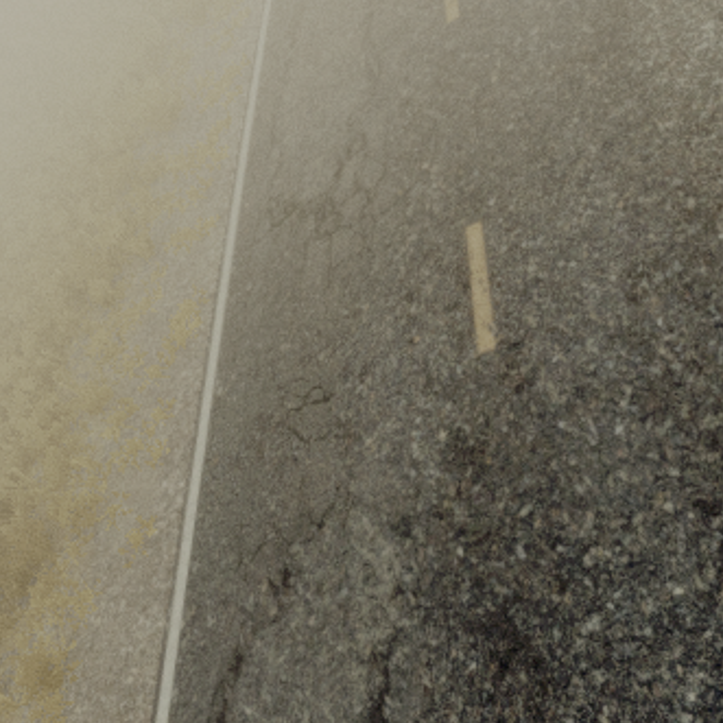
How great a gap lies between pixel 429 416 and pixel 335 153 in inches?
198

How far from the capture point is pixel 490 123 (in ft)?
29.0

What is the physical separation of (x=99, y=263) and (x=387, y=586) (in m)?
8.38

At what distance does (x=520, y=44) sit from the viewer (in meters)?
9.45

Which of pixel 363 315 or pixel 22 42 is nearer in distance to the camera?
pixel 363 315

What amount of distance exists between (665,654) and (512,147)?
5.78m

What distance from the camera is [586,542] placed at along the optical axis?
5.16 meters

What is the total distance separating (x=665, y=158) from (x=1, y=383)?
33.2 feet

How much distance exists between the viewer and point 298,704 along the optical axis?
18.1ft

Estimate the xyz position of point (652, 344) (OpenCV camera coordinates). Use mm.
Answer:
(2377, -84, 5966)

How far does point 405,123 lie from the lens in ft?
32.1

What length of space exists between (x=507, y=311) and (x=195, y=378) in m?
4.40

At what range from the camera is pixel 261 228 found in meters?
10.3

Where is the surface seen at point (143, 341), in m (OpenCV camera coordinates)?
(-3.30, -0.21, 10.66)

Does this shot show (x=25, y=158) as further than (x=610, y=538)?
Yes

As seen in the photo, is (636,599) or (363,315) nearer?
(636,599)

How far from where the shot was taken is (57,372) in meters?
11.1

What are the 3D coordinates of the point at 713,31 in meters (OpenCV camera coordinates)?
(3.51, -3.17, 7.93)

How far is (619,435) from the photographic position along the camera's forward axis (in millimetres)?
5587

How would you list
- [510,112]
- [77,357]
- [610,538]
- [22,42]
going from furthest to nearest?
[22,42], [77,357], [510,112], [610,538]

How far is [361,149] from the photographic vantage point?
9993 millimetres

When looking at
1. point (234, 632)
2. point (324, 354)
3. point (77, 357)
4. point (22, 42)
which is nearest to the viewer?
point (234, 632)

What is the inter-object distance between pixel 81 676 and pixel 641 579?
19.8ft
